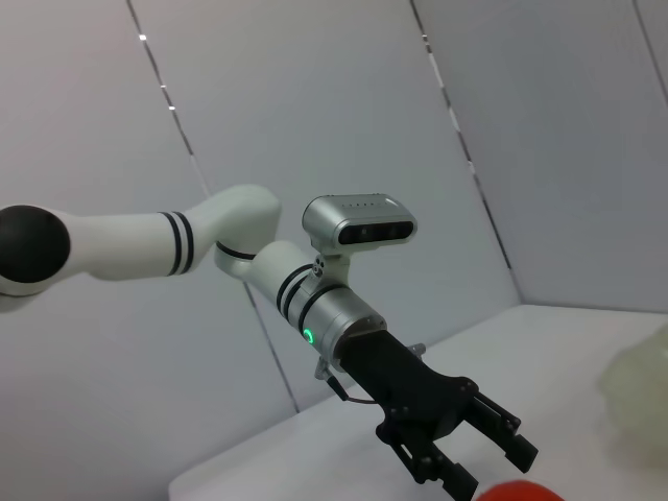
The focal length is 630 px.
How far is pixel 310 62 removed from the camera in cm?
91.3

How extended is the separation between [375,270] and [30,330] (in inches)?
18.69

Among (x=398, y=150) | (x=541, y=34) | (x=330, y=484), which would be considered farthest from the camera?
(x=398, y=150)

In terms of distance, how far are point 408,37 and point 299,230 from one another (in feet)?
1.109

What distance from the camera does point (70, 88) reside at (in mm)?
820

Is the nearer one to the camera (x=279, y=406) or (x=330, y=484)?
(x=330, y=484)

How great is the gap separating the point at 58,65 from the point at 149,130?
5.29 inches

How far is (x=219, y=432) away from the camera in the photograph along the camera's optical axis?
89.2 cm

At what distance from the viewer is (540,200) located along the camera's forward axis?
2.856ft

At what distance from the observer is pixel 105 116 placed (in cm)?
83.3

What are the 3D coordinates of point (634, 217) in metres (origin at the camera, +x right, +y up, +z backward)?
(0.334, 0.039, -0.729)

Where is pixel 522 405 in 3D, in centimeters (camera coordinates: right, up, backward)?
(18.6, -15.8, -65.4)

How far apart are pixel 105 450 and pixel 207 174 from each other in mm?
391

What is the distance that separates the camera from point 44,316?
2.692 ft

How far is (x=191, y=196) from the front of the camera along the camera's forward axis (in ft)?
2.851

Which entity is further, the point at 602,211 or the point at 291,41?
the point at 291,41

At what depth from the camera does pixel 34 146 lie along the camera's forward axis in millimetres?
809

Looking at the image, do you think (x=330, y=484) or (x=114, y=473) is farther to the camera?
(x=114, y=473)

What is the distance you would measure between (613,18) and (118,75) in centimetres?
59.8

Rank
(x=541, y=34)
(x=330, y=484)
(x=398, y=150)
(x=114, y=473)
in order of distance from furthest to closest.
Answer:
(x=398, y=150) → (x=114, y=473) → (x=541, y=34) → (x=330, y=484)

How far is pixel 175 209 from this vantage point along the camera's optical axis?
864 mm

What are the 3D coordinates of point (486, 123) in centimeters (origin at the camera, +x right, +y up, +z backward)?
(20.9, 18.4, -91.0)

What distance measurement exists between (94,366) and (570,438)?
1.957 ft
